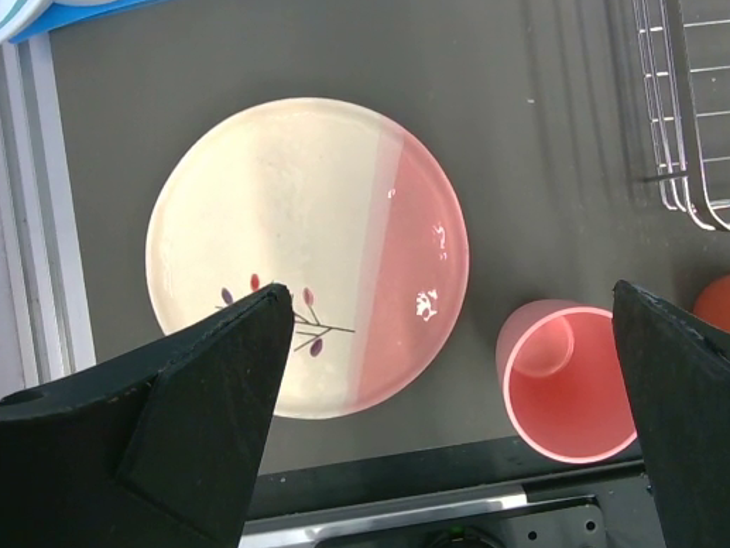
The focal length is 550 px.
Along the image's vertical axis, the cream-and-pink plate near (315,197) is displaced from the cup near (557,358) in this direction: up.
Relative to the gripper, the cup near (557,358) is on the right.
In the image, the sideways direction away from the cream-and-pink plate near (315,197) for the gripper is right.
